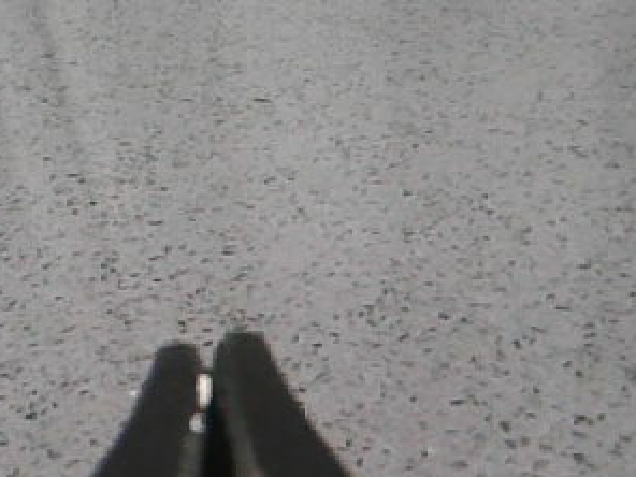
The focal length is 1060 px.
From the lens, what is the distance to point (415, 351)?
24.2 cm

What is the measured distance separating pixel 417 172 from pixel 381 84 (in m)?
0.06

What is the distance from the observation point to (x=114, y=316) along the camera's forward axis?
254mm

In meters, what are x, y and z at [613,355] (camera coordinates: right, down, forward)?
(0.063, 0.025, 0.241)

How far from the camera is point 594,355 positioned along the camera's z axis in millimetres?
241

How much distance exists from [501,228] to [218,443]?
20.0cm

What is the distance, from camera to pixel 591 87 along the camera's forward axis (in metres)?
0.35

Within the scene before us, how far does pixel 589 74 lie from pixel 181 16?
15.8cm

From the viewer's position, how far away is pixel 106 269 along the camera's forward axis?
0.888 ft

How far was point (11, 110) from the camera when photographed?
0.35 meters

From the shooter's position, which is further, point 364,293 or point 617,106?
point 617,106

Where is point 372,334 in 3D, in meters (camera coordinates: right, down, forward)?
(0.012, 0.022, 0.248)

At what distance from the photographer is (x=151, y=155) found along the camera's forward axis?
319 millimetres

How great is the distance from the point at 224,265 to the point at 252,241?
0.01 meters

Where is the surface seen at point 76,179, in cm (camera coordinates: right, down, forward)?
(-7.1, -1.7, 30.8)

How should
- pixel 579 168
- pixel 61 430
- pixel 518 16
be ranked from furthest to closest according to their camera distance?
pixel 518 16 → pixel 579 168 → pixel 61 430

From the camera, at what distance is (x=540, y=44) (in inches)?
14.92

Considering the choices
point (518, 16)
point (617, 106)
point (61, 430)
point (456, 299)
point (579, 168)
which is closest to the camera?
point (61, 430)

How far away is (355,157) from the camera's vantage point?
12.41 inches

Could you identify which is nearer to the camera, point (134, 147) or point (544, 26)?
point (134, 147)

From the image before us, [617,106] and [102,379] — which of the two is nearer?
[102,379]

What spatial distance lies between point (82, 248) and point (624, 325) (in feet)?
0.44

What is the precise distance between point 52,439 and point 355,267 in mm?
87
